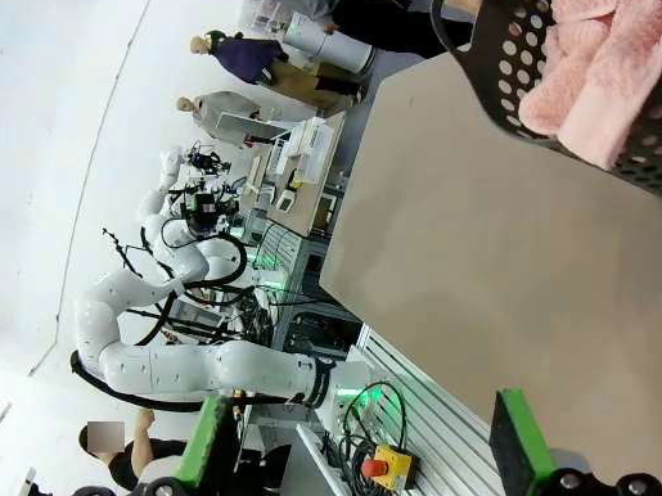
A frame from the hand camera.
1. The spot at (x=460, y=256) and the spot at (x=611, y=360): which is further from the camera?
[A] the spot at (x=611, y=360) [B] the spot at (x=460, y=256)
B
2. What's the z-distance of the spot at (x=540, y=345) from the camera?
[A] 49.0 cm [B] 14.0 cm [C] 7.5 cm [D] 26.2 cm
A
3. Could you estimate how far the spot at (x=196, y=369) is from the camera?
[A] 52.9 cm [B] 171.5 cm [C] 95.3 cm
C
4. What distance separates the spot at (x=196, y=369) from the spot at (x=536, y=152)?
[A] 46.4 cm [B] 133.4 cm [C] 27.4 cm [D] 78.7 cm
D
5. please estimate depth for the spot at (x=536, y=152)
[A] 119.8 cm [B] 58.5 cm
B
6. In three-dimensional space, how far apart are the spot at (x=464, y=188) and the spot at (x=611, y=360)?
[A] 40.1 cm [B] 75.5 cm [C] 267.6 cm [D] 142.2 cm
A
